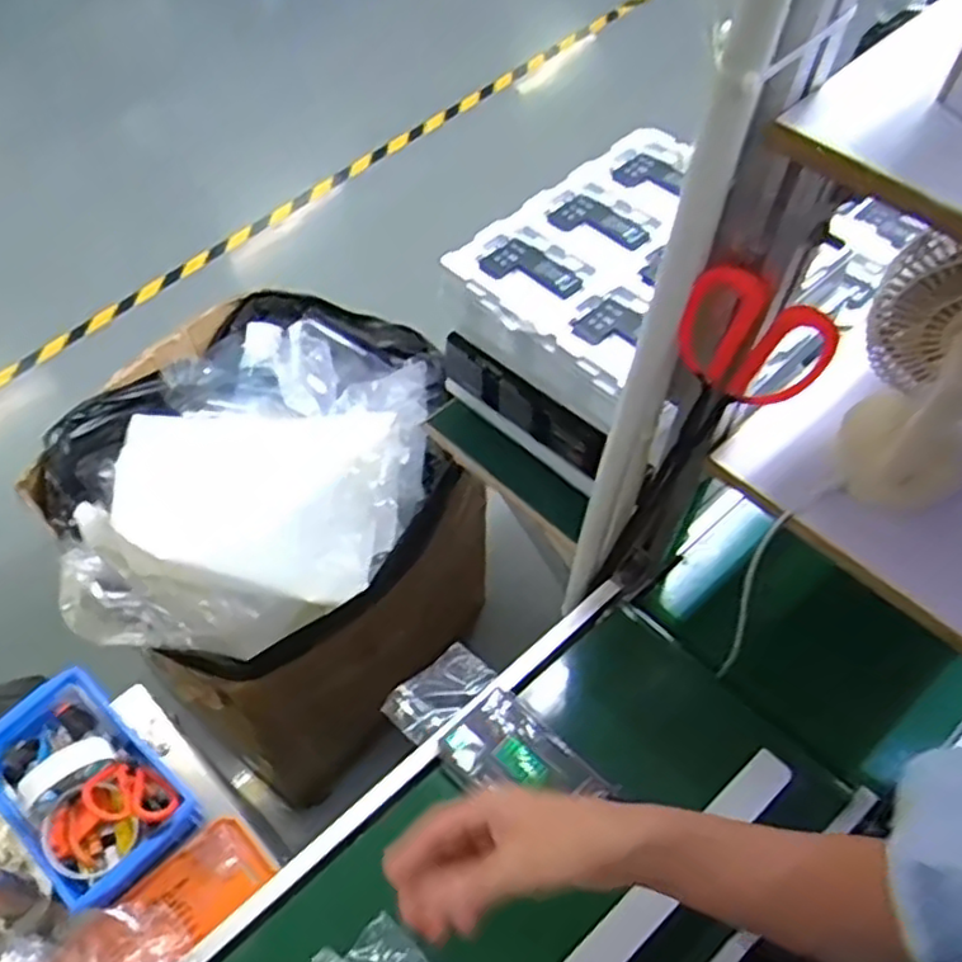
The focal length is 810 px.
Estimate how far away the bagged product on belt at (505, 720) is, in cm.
72.7
